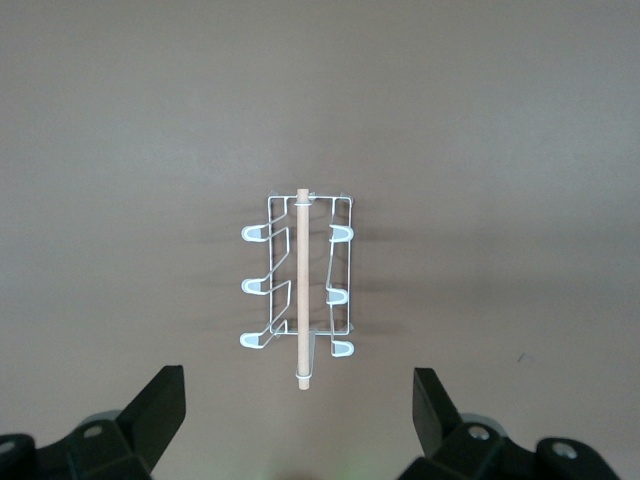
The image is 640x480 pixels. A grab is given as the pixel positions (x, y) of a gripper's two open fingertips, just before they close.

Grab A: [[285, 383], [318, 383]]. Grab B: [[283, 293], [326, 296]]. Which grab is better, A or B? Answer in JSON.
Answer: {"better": "B", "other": "off_balance"}

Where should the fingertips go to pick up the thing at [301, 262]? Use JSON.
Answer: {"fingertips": [[291, 287], [318, 287]]}

